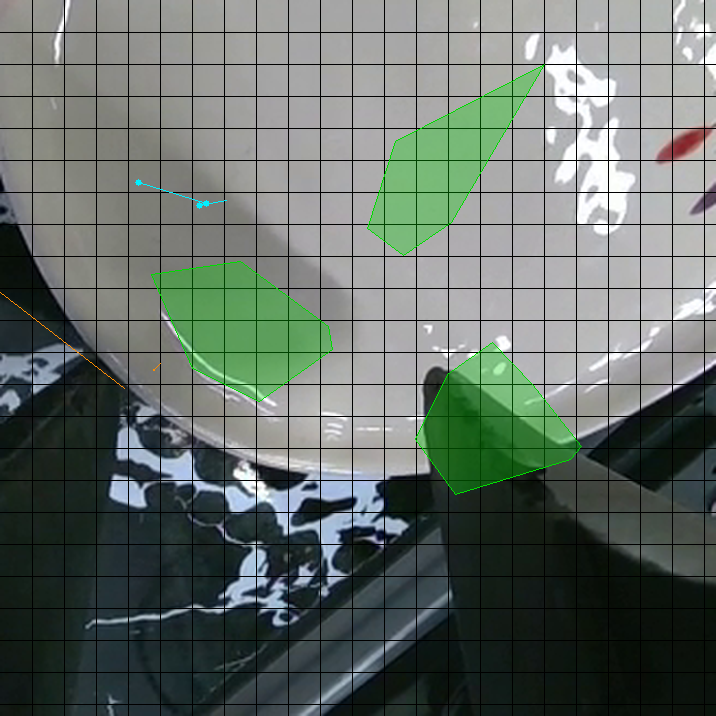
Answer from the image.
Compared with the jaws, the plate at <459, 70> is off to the right.
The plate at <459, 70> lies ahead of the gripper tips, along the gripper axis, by 3.6 cm.
